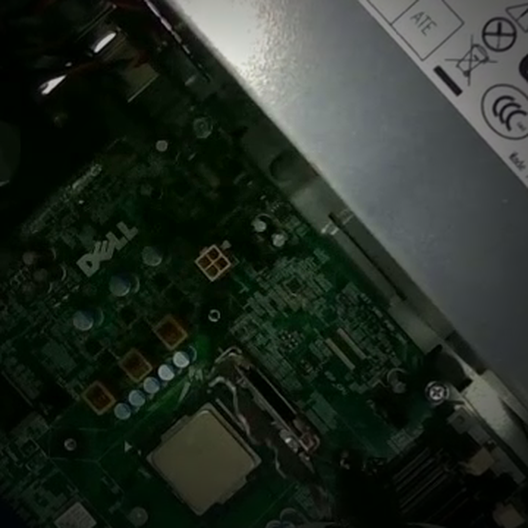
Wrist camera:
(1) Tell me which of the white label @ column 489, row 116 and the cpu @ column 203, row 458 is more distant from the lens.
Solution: The cpu
